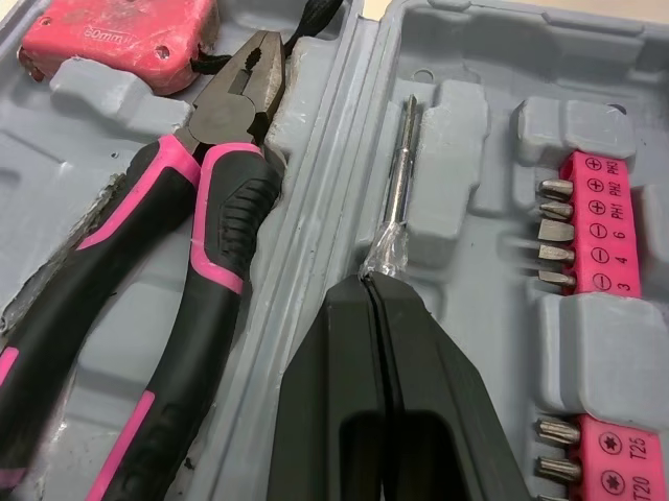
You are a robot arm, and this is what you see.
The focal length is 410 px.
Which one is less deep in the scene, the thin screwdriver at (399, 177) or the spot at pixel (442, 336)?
The spot at pixel (442, 336)
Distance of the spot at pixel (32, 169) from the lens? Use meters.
0.122 m
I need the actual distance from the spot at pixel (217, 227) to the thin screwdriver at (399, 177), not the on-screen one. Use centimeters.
5.0 cm
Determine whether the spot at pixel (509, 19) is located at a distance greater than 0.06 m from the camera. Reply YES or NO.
YES
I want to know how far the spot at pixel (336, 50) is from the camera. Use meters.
0.138 m
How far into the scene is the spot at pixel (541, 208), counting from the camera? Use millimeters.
118 mm
